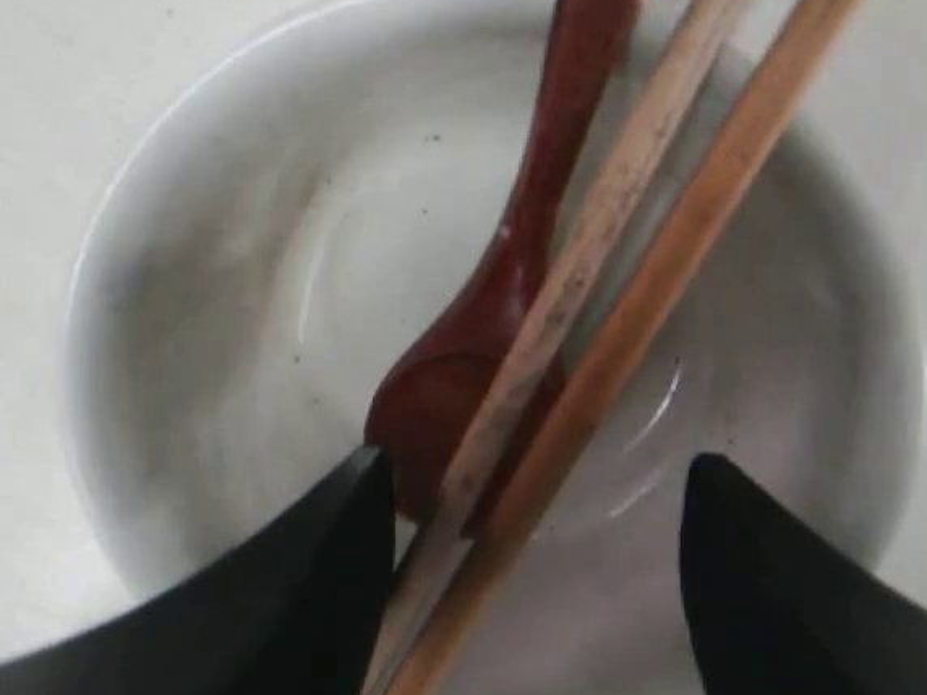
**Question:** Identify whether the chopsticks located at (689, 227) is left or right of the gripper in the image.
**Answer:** Right.

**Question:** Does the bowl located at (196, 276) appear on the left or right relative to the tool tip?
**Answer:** Left.

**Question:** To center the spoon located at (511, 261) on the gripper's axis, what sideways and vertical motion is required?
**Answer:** 0.2 cm to the left and 3.6 cm up.

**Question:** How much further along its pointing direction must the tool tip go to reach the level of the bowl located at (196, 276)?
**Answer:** About 2.8 cm.

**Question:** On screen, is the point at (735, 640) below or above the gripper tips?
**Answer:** Below.

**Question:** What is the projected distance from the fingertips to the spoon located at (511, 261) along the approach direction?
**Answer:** About 2.0 cm.

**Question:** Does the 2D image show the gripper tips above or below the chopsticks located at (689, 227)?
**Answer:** Below.

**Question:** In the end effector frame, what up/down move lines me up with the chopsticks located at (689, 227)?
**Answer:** 4.8 cm up.

